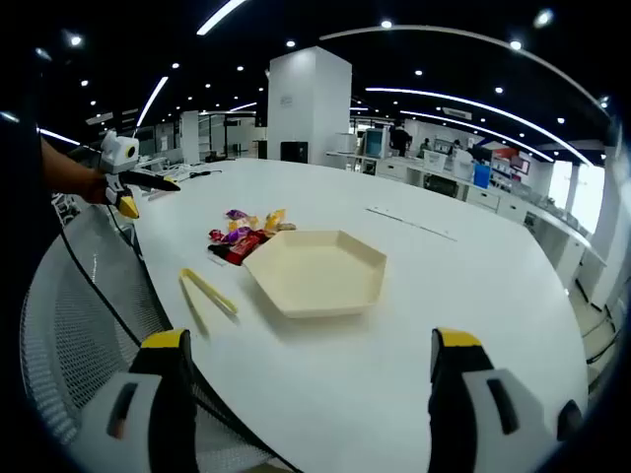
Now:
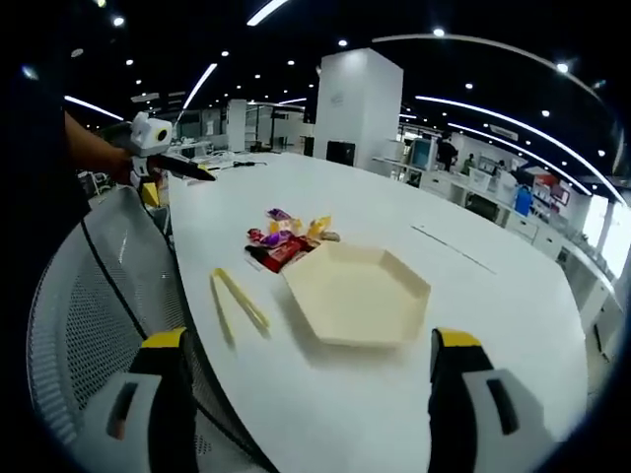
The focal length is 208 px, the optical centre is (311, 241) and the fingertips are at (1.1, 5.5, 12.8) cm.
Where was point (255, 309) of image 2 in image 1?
[223, 299]
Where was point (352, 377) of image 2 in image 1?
[321, 345]
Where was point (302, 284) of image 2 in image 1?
[263, 271]
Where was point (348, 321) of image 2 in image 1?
[310, 297]
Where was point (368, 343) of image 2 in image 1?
[331, 312]
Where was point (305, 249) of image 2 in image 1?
[262, 241]
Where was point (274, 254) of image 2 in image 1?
[235, 249]
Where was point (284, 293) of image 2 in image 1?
[248, 281]
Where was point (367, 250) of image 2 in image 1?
[321, 233]
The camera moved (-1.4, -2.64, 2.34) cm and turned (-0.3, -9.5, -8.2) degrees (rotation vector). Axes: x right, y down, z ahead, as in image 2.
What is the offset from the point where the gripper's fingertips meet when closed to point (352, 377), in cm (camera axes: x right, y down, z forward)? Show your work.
In image 1: (321, 345)
Lens distortion: too large to triangulate
Depth ≈ 18.3 cm
Right of the camera ≈ 4.3 cm
Down from the camera ≈ 14.6 cm
From the fingertips = (right, down, depth) − fingertips = (4.3, 14.6, 18.3) − (1.1, 5.5, 12.8) = (3.2, 9.1, 5.5) cm
Between the fingers? no
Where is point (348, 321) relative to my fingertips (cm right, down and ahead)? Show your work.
In image 1: (310, 297)
Lens distortion: too large to triangulate
Depth ≈ 24.8 cm
Right of the camera ≈ 4.7 cm
Down from the camera ≈ 10.3 cm
From the fingertips = (right, down, depth) − fingertips = (4.7, 10.3, 24.8) − (1.1, 5.5, 12.8) = (3.6, 4.8, 12.0) cm
Between the fingers? no
